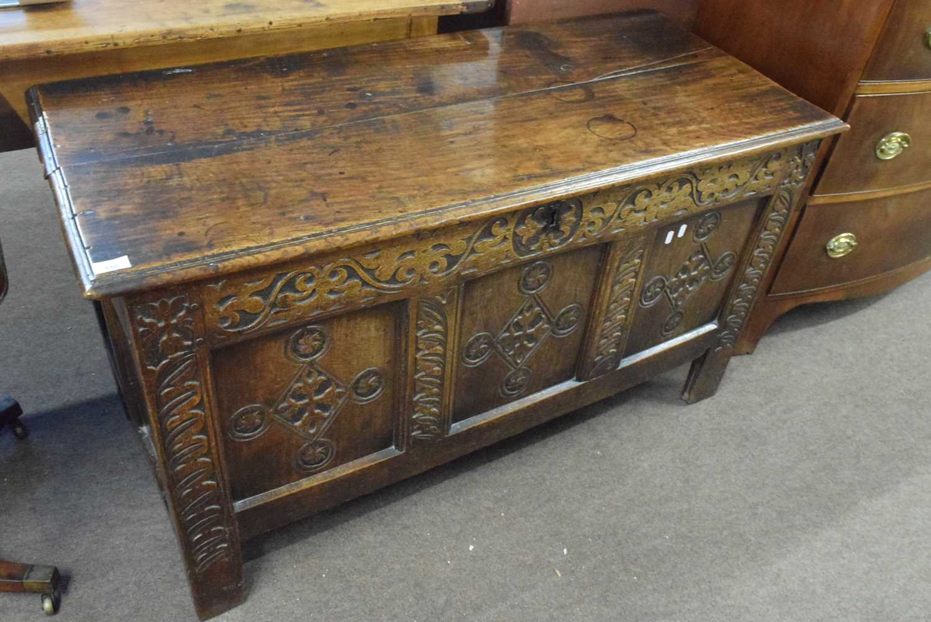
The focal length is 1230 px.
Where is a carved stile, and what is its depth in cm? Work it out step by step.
Position in the image: (185, 437)
Edge pixels: (157, 301), (224, 588)
Apparent size = sqrt((224 - 157)^2 + (588 - 301)^2) = 295 px
True size: about 44.3 cm
Distance = focal length * true size / apparent size = 1230 * 44.3 / 295 = 184.7 cm
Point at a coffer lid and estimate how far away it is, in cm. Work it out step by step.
Position in the image: (387, 139)
Edge pixels: (52, 184), (834, 117)
Apparent size = sqrt((834 - 52)^2 + (184 - 117)^2) = 785 px
True size: about 126.3 cm
Distance = focal length * true size / apparent size = 1230 * 126.3 / 785 = 197.9 cm
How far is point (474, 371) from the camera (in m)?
2.161
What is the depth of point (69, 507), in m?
2.283
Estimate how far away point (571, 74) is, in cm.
223.8
